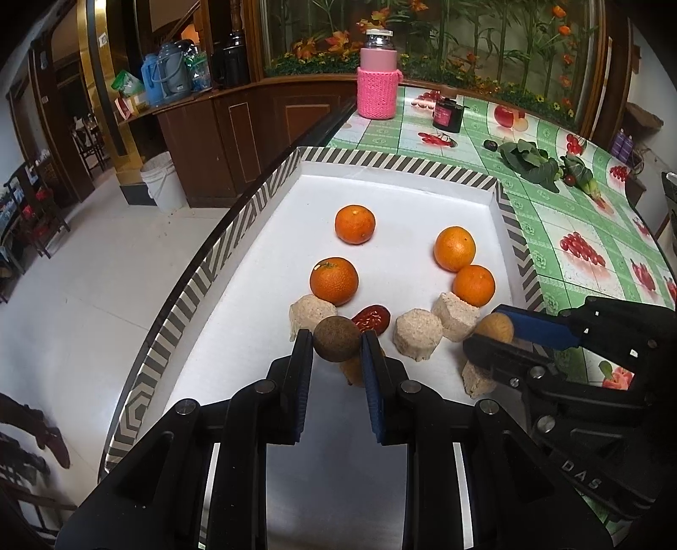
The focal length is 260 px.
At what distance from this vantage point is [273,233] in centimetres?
22.2

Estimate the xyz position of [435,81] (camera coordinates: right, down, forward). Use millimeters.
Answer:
(475, -929, 921)

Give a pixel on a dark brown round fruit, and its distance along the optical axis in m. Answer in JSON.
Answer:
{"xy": [337, 339], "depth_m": 0.114}

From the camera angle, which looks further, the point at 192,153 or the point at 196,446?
the point at 192,153

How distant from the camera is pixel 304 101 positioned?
3.512ft

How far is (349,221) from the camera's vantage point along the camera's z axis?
196mm

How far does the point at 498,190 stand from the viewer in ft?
0.727

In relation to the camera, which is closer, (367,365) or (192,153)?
(367,365)

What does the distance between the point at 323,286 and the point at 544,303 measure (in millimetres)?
146

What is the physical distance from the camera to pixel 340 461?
0.113 meters

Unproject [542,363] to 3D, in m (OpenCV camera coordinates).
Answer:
(0.091, 0.038, 0.083)

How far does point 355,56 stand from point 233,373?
1332 millimetres

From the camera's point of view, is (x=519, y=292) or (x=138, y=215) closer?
(x=519, y=292)

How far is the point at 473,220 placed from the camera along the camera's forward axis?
0.765ft

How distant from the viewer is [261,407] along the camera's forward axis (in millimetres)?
70

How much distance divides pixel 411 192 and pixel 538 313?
18.6cm

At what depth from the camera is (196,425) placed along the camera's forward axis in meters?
0.060

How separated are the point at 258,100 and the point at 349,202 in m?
1.254
